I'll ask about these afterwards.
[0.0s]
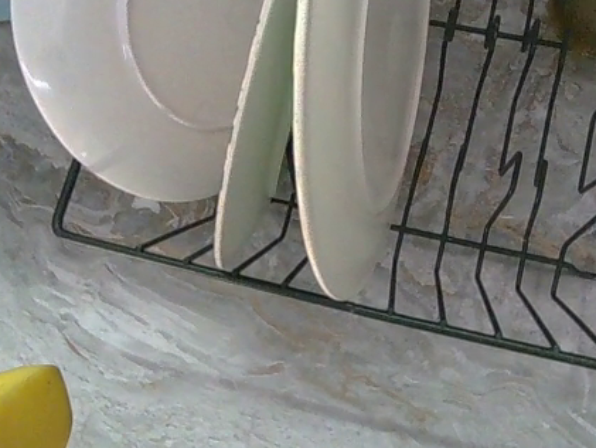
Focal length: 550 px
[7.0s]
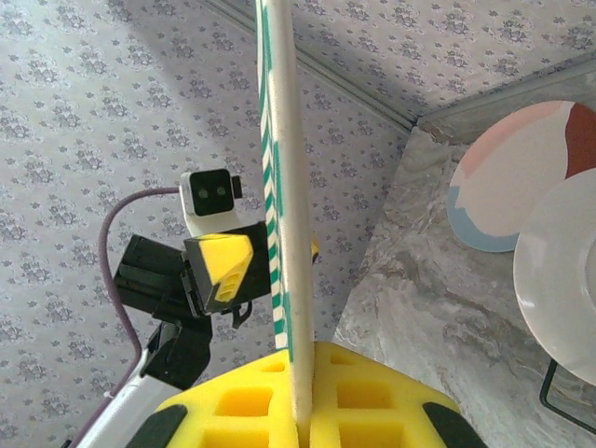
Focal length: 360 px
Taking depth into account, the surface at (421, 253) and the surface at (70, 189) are 0.68 m apart.
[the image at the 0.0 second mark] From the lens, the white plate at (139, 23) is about 0.28 m away.
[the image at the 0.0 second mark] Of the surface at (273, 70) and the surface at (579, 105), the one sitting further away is the surface at (579, 105).
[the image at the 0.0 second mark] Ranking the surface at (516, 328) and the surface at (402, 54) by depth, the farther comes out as the surface at (516, 328).
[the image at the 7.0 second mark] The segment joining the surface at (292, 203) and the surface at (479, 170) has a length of 0.68 m.
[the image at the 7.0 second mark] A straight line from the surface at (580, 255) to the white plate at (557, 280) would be 0.03 m long.
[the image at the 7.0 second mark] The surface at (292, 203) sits 0.06 m from the camera.
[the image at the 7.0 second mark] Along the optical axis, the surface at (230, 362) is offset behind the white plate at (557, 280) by 0.51 m.
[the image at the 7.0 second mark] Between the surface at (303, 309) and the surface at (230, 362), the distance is 0.83 m.
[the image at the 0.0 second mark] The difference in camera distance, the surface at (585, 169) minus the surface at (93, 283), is -0.06 m.
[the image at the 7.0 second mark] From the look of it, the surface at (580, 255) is 0.30 m from the camera.
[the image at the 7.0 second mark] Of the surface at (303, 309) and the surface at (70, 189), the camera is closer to the surface at (303, 309).
